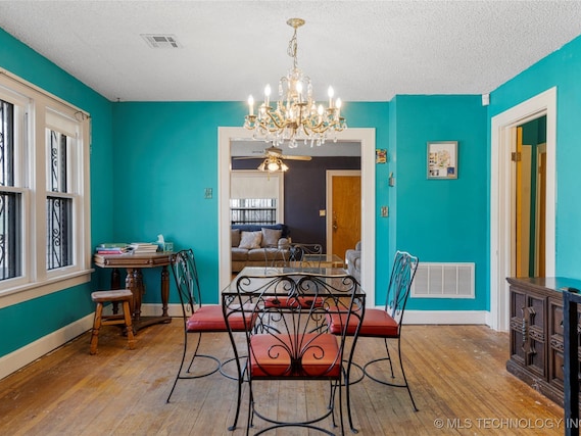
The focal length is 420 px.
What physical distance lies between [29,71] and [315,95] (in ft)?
8.53

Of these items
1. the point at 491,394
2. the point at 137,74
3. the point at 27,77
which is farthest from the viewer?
the point at 137,74

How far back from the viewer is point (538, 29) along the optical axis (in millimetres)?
2866

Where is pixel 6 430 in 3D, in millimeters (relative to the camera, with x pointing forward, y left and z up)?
(2238, 1513, -1132)

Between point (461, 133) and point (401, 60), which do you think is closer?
point (401, 60)

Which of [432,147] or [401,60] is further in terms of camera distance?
[432,147]

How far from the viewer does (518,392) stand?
2739mm

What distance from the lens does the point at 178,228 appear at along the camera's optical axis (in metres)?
4.78

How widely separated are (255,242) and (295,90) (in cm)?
555

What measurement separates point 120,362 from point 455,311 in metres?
3.35

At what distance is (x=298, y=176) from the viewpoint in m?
9.32

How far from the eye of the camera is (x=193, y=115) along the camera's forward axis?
4748mm

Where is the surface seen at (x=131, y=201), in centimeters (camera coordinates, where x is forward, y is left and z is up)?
(478, 182, 19)

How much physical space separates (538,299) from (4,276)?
3.79 meters

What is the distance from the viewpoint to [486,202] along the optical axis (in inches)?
175

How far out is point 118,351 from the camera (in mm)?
3552

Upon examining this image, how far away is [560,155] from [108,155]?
14.3ft

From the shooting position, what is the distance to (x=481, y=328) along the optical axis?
170 inches

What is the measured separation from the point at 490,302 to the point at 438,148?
1727 millimetres

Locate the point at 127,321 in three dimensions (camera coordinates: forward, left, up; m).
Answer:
(3.61, 1.41, -0.89)

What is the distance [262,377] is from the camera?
6.75 ft

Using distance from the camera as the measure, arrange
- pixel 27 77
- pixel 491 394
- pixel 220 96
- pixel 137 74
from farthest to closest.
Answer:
pixel 220 96
pixel 137 74
pixel 27 77
pixel 491 394

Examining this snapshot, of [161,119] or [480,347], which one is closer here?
[480,347]
